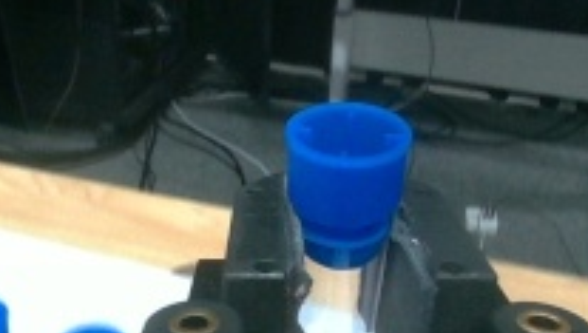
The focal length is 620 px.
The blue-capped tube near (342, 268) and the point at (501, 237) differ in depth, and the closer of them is the blue-capped tube near (342, 268).
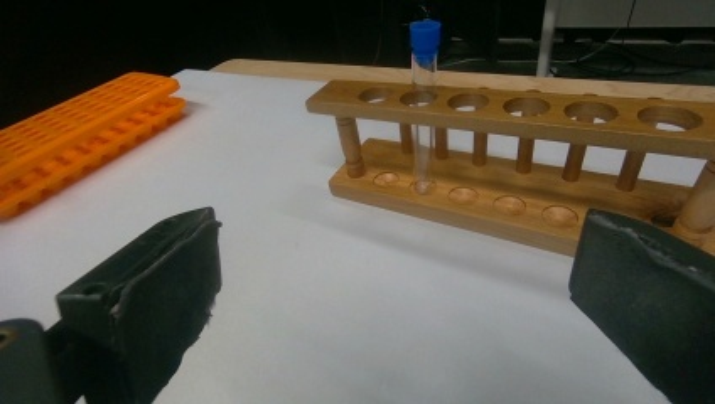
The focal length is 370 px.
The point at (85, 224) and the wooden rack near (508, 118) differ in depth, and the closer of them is the wooden rack near (508, 118).
